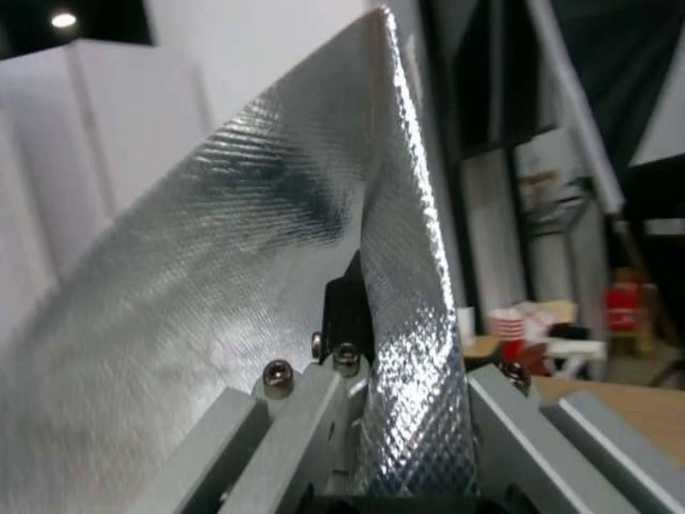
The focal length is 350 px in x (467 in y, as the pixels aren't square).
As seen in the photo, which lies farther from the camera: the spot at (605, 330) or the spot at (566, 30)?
spot at (605, 330)

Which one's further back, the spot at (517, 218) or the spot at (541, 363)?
spot at (517, 218)

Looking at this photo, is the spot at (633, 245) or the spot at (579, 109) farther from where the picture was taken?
spot at (633, 245)

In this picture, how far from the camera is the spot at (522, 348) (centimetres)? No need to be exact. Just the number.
102

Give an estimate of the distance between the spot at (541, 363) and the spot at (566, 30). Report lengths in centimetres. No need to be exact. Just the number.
72

